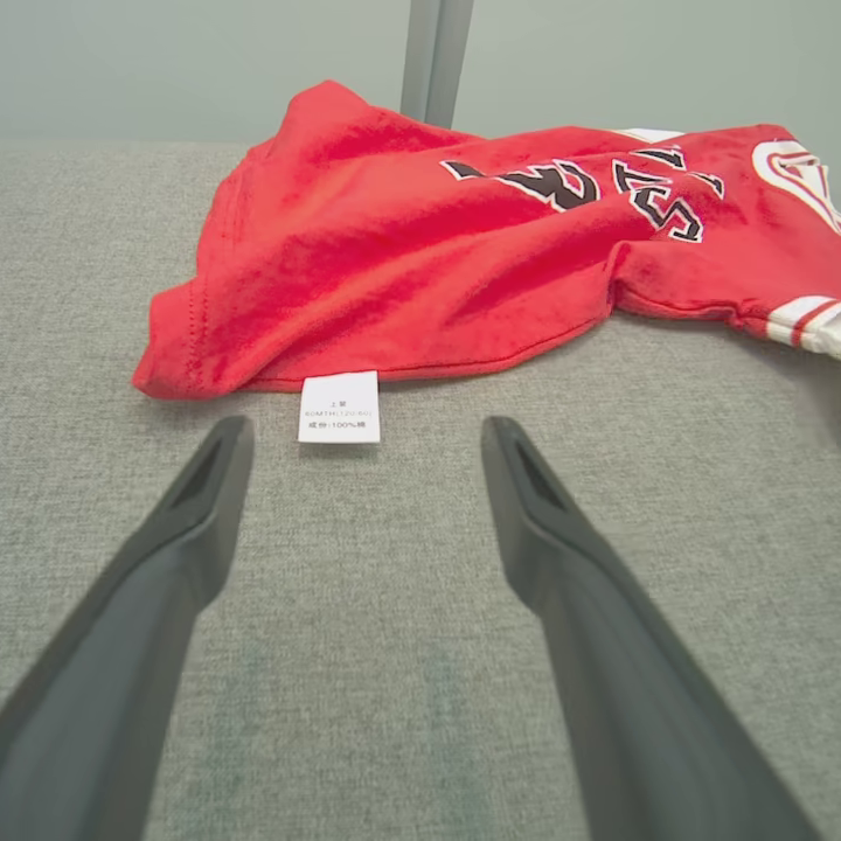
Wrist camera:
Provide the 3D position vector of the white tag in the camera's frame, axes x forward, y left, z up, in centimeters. (18.7, 0.4, -0.2)
